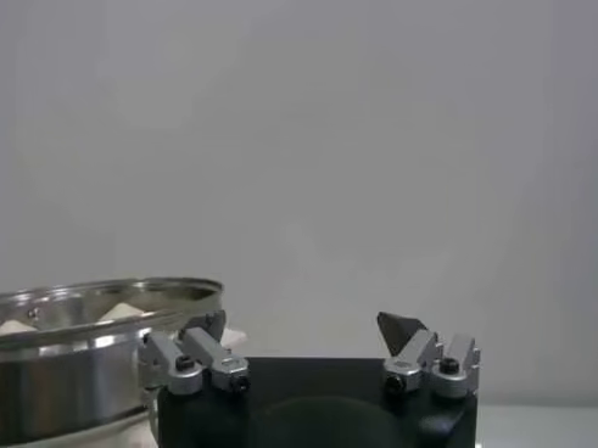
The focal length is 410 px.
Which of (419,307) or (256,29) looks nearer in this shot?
(419,307)

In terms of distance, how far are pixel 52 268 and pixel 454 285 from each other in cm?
76.7

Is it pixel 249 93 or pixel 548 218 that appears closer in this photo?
pixel 548 218

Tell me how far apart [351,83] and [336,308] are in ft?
1.198

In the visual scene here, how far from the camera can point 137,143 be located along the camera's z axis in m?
0.766

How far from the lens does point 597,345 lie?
22.23 inches

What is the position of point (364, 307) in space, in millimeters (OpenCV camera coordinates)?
(104, 132, 642)

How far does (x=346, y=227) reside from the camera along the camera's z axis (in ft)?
2.161

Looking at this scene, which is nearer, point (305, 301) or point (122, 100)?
point (305, 301)

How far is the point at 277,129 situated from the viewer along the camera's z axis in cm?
69.4

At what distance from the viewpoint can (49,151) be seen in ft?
2.690

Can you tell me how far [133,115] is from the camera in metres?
0.769

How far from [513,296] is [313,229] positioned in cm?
31.2

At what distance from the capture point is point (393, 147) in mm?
626

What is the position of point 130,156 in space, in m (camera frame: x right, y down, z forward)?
(-0.325, -0.130, 0.768)

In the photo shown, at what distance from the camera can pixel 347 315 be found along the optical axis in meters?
0.649

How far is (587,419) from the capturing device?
512 millimetres

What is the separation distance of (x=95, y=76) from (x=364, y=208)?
1.948ft

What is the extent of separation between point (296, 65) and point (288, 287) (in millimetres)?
375

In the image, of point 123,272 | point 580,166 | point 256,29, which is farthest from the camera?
point 123,272

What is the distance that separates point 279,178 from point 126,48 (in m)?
0.403

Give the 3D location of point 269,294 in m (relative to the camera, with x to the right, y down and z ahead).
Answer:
(-0.050, 0.119, 0.686)

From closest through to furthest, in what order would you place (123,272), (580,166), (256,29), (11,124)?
1. (580,166)
2. (256,29)
3. (123,272)
4. (11,124)
